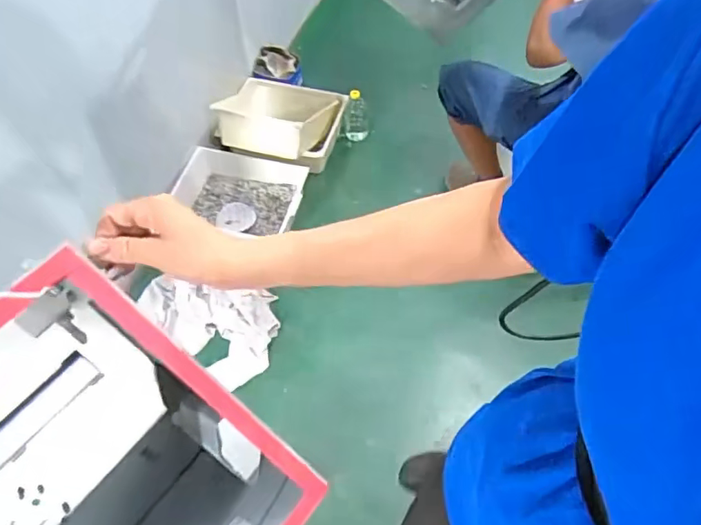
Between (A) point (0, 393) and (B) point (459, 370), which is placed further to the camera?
(B) point (459, 370)

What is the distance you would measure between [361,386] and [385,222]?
1.010 meters

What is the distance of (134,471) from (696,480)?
676mm

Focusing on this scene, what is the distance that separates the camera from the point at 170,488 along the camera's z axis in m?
0.725

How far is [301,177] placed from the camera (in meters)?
1.664

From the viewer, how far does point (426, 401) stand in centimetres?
135.8

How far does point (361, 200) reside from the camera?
1.749 meters

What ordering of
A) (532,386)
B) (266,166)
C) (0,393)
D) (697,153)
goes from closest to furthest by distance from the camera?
(697,153) < (532,386) < (0,393) < (266,166)

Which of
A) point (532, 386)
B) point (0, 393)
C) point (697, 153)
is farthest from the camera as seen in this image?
point (0, 393)

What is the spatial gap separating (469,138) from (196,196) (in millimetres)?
872

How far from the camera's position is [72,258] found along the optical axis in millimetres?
407

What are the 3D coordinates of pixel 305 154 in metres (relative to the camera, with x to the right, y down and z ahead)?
(-0.131, -0.322, 1.629)

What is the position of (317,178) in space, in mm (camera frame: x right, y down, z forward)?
(-102, -262, 1690)

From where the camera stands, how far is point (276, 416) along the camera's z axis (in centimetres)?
135.8

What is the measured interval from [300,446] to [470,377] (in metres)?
0.453

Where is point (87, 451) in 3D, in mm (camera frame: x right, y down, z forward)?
(-319, 231, 685)

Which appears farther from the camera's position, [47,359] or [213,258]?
[47,359]

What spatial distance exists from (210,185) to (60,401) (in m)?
1.098

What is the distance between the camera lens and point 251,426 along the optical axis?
46.4 centimetres

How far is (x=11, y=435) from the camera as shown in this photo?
2.121 feet

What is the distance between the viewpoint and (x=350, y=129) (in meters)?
1.735

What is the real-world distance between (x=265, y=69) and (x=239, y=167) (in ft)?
1.290

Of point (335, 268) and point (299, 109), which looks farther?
point (299, 109)
